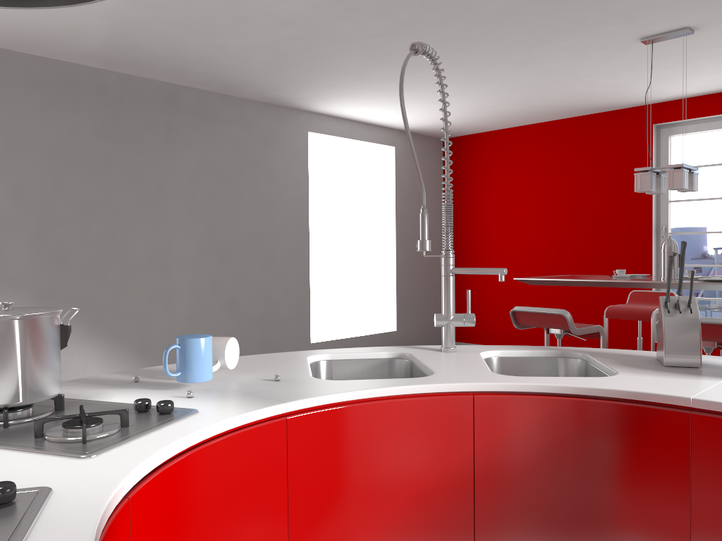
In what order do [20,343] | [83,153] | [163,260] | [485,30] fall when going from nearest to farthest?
[20,343]
[485,30]
[83,153]
[163,260]

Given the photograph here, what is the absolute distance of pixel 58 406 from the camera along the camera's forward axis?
1.21 metres

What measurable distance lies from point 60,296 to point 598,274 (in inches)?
196

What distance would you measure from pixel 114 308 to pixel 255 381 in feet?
12.1

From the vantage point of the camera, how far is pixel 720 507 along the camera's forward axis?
126 cm

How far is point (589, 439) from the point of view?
141 cm

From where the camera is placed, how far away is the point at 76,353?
15.1 ft

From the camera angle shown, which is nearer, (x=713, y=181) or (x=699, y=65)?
(x=699, y=65)

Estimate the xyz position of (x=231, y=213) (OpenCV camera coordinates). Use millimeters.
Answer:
(-1148, -510, 5548)

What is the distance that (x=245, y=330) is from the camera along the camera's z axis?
5.66 metres

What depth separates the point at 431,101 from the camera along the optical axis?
5.84 m

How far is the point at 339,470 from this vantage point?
1.37 metres

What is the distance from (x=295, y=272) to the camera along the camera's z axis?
608 centimetres

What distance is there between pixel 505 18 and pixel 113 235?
320cm

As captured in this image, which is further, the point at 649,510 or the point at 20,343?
the point at 649,510

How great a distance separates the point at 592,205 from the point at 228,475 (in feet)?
19.7

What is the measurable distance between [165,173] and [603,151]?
427 cm

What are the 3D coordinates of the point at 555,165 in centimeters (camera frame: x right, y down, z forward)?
(209, -113, 672)

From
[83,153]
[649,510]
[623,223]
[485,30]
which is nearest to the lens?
[649,510]

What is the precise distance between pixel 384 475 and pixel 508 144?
6.21m

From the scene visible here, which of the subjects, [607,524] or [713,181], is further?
[713,181]

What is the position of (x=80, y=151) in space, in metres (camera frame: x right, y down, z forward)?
(-2.06, -0.87, 4.60)

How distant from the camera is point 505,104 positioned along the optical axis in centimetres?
598
